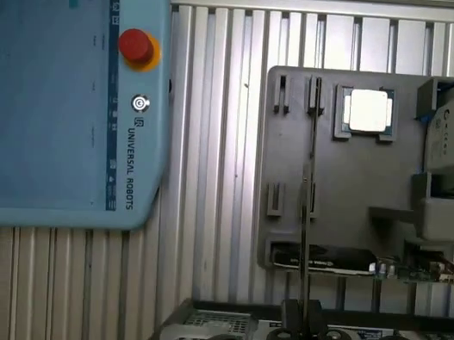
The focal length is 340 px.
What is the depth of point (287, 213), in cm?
36.1
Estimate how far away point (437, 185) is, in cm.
33.0
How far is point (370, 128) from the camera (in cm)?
34.9
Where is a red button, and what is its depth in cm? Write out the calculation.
Position in the image: (134, 44)
Edge pixels: (122, 54), (148, 39)
Apparent size = √((148 − 122)² + (54 − 39)²) = 30 px
True size ≈ 2.7 cm
Distance = focal length × true size ÷ apparent size = 340 × 2.7 ÷ 30 = 30.6 cm
